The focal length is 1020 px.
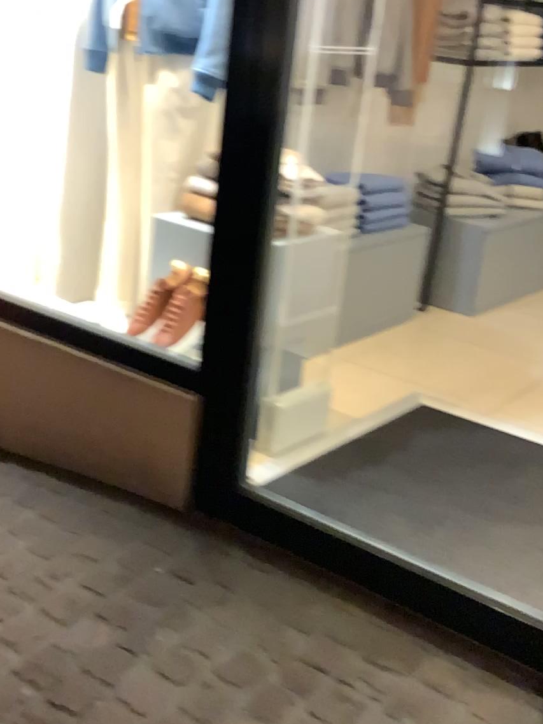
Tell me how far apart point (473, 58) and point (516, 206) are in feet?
2.40

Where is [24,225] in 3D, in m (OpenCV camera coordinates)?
(-0.81, -0.44, 3.29)

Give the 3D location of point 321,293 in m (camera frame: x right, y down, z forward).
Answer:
(0.14, -0.20, 2.99)

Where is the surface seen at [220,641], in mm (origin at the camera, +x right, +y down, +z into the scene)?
(-107, 581, 2155)

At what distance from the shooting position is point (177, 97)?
299 cm

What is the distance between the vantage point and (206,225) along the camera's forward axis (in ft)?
10.1

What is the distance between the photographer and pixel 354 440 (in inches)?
130

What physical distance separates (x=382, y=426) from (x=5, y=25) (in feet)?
5.79

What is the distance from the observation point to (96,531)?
2535mm

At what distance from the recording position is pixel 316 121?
146 inches

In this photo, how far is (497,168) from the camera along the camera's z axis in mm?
4499

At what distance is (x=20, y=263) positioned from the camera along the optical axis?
10.9 ft

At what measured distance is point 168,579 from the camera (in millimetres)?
2346

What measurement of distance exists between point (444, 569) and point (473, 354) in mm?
1735

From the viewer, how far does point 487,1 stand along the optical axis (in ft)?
13.3
